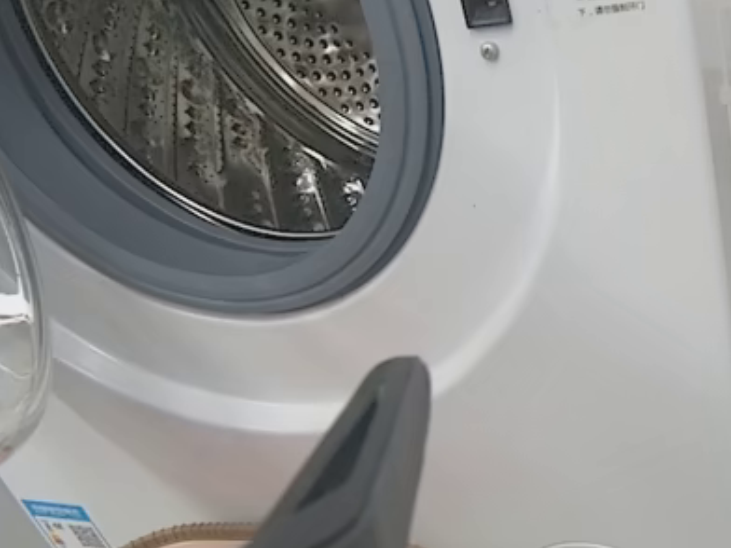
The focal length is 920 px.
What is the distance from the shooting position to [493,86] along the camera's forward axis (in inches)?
16.56

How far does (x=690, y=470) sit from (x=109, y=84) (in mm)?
469

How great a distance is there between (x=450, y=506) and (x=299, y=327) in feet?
0.465

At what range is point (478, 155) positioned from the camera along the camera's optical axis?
17.56 inches

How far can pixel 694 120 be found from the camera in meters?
0.366

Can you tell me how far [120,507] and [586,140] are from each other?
48.6cm

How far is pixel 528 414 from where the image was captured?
1.635ft

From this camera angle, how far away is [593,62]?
0.373 meters

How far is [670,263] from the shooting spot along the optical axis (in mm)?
408

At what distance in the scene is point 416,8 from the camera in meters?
0.419

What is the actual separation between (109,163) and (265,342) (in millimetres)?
156

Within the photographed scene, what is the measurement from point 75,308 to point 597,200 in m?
0.363

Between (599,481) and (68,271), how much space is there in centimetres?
34.8

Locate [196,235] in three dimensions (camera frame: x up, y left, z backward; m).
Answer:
(0.024, 0.102, -0.612)

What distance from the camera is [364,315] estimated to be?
54.2 cm

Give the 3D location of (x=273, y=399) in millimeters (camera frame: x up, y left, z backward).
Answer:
(-79, 55, -606)

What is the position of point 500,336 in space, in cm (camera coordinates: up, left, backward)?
(-3.3, -7.0, -47.8)

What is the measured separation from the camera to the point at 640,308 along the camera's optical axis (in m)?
0.428
